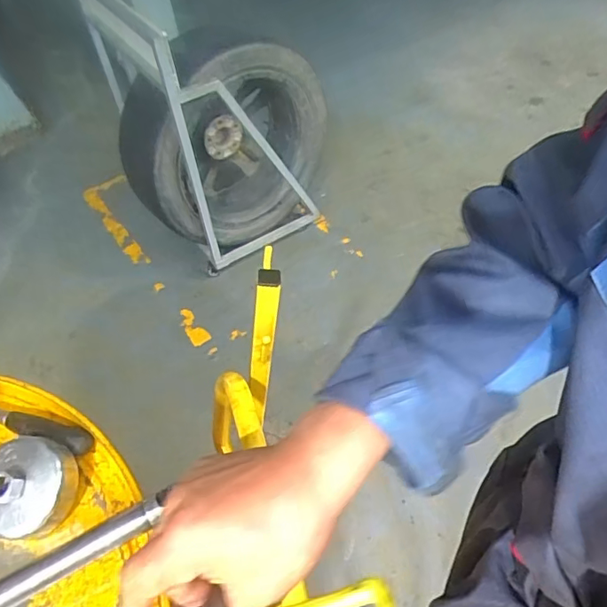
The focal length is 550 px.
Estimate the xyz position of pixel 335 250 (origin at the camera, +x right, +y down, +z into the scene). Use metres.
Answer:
(0.104, -0.175, 1.808)

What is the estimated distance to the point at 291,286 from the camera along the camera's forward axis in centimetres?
170.5

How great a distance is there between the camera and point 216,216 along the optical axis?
1706 millimetres

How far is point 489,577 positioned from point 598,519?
0.12 m

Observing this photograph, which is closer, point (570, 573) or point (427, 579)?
point (570, 573)

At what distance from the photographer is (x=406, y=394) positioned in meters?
0.29

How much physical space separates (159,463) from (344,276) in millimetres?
793

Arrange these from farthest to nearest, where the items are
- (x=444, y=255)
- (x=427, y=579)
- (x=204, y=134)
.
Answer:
1. (x=204, y=134)
2. (x=427, y=579)
3. (x=444, y=255)

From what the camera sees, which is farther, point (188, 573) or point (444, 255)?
point (444, 255)

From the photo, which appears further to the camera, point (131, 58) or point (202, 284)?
point (202, 284)

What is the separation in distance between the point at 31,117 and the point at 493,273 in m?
2.27

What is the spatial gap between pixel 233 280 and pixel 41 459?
1.37 m

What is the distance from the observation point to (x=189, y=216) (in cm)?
162.9

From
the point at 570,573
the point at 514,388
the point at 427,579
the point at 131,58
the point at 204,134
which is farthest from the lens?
the point at 204,134

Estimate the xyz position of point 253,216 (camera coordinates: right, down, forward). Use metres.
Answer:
(-0.162, -0.279, 1.764)

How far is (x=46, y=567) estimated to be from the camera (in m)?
0.39

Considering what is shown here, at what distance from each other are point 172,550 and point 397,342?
0.16 meters

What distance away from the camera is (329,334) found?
1624 mm

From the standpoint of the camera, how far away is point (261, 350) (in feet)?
2.17

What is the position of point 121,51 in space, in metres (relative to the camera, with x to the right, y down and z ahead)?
(-0.512, -0.709, 1.536)

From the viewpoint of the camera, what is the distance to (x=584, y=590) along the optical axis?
0.880 feet

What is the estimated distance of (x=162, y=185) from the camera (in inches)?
59.80

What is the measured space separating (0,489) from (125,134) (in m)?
1.12
